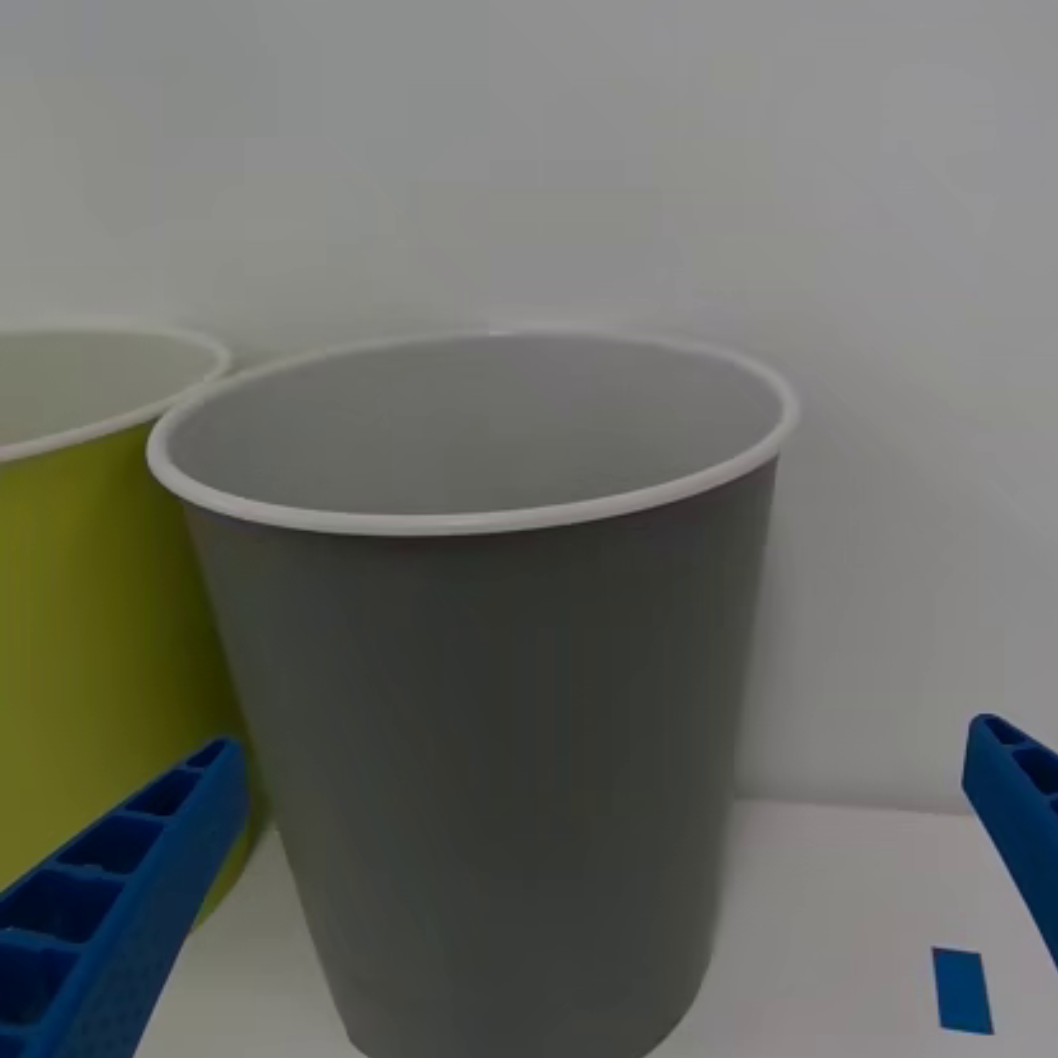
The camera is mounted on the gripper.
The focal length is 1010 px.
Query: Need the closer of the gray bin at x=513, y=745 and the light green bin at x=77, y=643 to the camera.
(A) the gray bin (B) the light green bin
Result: A
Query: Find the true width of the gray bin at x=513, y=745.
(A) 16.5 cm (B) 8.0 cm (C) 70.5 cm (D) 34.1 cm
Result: A
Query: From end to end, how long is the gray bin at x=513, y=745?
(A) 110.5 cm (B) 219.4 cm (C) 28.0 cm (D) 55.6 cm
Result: C
